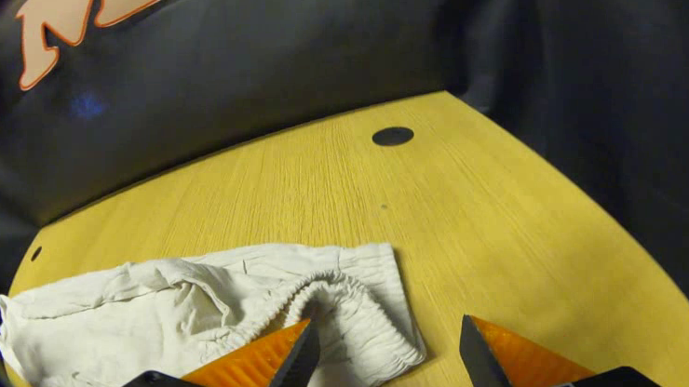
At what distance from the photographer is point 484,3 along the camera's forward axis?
1.319 feet

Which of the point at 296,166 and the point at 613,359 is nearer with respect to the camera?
the point at 613,359

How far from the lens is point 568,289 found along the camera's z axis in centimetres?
14.3

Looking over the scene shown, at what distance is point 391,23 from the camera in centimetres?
41.6

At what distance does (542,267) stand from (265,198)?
27.9 cm

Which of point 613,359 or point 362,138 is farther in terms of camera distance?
point 362,138

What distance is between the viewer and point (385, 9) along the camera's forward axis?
398mm

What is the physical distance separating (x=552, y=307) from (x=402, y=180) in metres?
0.20

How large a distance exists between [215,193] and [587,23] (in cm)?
72.2

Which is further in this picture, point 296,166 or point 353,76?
point 353,76

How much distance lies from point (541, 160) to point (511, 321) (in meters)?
0.21

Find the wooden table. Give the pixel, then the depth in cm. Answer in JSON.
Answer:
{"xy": [459, 223], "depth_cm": 22.2}

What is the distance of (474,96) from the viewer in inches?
20.43

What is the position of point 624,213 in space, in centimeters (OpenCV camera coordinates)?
(50.6, 3.7, 36.6)

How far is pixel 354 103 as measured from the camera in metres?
0.50

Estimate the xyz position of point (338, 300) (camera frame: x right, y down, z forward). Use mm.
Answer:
(-5, 67, 158)

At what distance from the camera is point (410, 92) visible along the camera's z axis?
0.50 meters

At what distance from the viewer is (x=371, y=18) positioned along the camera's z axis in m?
0.41
